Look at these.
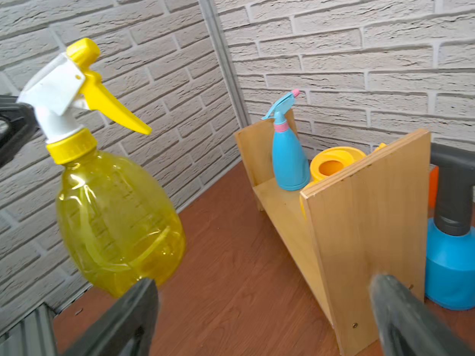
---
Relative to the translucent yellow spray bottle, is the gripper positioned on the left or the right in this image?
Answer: Right.
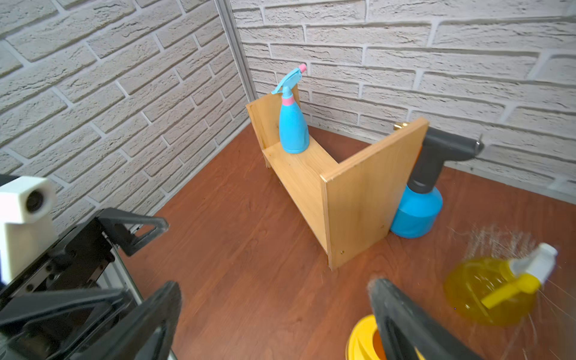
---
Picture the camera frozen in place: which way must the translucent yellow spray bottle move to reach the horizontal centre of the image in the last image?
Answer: Left.
